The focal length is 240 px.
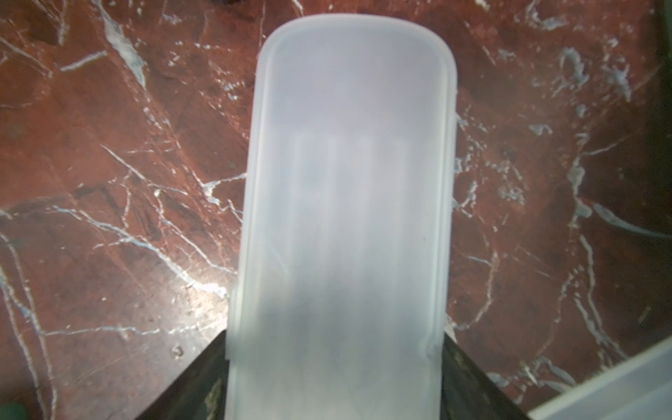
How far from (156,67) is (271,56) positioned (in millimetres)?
53

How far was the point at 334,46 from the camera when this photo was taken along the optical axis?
10.3 centimetres

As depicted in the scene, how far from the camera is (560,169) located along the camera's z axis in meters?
0.102

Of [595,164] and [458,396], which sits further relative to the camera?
[595,164]

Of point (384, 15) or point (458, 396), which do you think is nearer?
point (458, 396)

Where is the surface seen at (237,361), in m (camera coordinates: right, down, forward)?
(-0.033, 0.052, 0.085)

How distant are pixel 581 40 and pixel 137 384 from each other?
0.784 feet

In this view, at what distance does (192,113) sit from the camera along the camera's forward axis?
4.15 inches

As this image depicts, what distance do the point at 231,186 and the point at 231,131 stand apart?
23 millimetres

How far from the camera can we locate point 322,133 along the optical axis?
101 mm

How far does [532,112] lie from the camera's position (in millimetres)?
104

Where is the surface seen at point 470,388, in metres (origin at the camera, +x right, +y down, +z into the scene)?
(0.037, 0.044, 0.062)

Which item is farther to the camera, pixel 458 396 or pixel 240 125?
pixel 240 125

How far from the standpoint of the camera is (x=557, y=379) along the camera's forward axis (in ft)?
0.323

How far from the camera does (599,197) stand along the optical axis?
102mm

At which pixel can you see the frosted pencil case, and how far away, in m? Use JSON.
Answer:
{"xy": [345, 200], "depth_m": 0.100}

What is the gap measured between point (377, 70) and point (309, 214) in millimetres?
65

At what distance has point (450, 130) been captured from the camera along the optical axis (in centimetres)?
10.3
